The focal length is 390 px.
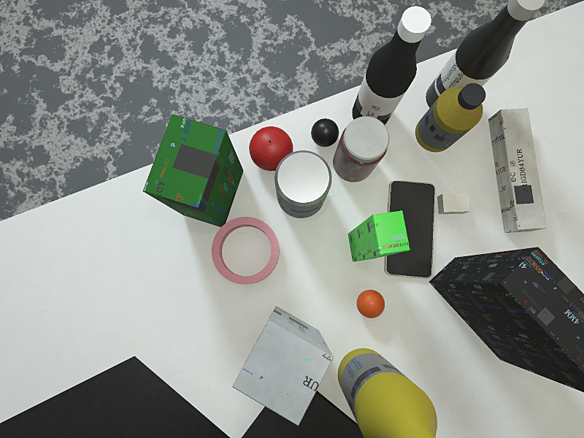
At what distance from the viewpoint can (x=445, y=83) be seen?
563 mm

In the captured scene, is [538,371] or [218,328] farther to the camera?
[218,328]

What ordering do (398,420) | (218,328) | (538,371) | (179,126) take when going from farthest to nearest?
(218,328), (538,371), (179,126), (398,420)

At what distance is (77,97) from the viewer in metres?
1.477

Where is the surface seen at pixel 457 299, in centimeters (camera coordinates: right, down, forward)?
(22.7, 11.1, 53.9)

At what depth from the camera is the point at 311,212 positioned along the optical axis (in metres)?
0.566

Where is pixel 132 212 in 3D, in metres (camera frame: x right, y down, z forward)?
(-0.245, -0.010, 0.606)

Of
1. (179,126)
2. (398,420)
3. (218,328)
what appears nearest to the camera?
(398,420)

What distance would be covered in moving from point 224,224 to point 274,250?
0.084 metres

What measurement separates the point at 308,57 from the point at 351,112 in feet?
3.225

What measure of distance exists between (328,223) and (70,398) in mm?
398

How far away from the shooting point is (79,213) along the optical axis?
0.605m

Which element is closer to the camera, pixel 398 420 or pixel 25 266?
pixel 398 420

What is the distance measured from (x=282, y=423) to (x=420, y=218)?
358 millimetres

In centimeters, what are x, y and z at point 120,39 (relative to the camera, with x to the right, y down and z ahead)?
(-65.8, -69.1, 151.3)

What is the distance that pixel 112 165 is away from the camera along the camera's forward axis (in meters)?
1.438

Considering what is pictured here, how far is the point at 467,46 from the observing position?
1.617 feet

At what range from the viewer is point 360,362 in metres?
0.499

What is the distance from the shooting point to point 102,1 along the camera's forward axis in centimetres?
153.6

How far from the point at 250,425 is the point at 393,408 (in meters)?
0.273

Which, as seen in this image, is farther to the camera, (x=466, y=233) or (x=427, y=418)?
(x=466, y=233)

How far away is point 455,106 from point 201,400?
535mm

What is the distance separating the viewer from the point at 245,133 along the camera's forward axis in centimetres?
62.6
